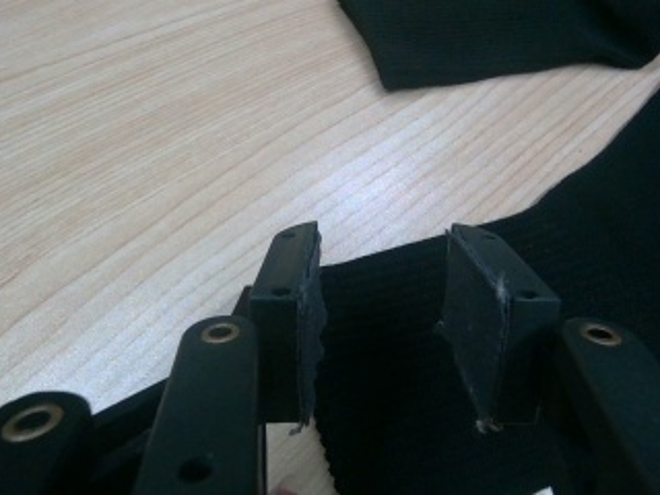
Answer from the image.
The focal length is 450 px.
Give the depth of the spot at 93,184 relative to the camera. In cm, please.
The spot at 93,184 appears at a camera distance of 15.3 centimetres.
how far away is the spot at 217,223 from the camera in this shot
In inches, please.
In camera coordinates, the spot at 217,223 has a depth of 5.7 inches.
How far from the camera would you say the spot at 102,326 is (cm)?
Looking through the camera, the spot at 102,326 is about 12.7 centimetres away.
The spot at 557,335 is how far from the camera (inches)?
Measured from the camera, the spot at 557,335 is 2.7 inches away.
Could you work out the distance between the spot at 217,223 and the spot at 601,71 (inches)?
A string stretched from the spot at 217,223 to the spot at 601,71 would measure 6.9 inches.
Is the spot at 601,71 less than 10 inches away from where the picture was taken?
Yes
